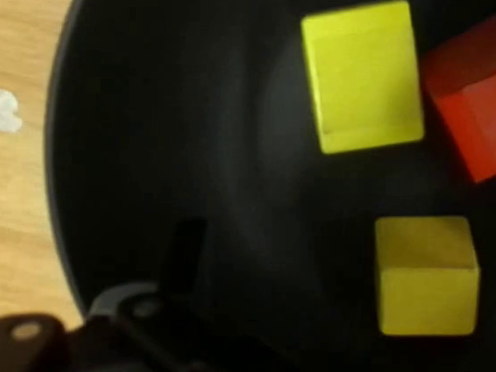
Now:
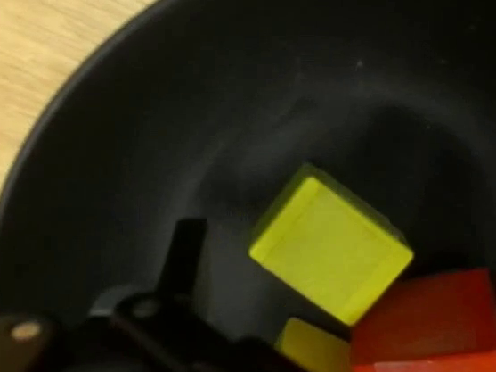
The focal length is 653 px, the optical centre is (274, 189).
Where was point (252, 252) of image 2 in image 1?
[317, 135]
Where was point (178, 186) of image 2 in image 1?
[235, 97]
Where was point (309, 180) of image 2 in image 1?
moved
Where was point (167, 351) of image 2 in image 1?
on the gripper
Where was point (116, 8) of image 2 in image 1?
out of view
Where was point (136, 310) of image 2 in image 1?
on the gripper
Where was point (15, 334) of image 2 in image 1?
on the gripper
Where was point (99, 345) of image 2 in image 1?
on the gripper
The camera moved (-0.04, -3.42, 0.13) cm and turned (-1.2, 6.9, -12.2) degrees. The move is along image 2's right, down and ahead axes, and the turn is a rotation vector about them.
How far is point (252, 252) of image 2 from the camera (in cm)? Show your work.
In image 1: (317, 135)
Lens distortion: small
Corrected for the turn = (317, 135) rotated by (1.2, -6.9, 12.2) degrees = (251, 123)
Shift in y = 123 − 252 = -129 px
Pixels from centre = 123 − 189 = -66 px
Depth = (focal length × move down − pixels from centre × move ahead) / shift = (653 × (-3.42) − (-66) × 0.13) / (-129) = (-2233.26 − (-8.58)) / (-129) = -2224.68 / (-129) = 17.2 cm
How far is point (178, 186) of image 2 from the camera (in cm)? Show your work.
In image 1: (235, 97)
Lens distortion: small
Corrected for the turn = (235, 97) rotated by (1.2, -6.9, 12.2) degrees = (178, 67)
Shift in y = 67 − 186 = -119 px
Pixels from centre = 67 − 189 = -122 px
Depth = (focal length × move down − pixels from centre × move ahead) / shift = (653 × (-3.42) − (-122) × 0.13) / (-119) = (-2233.26 − (-15.86)) / (-119) = -2217.4 / (-119) = 18.6 cm
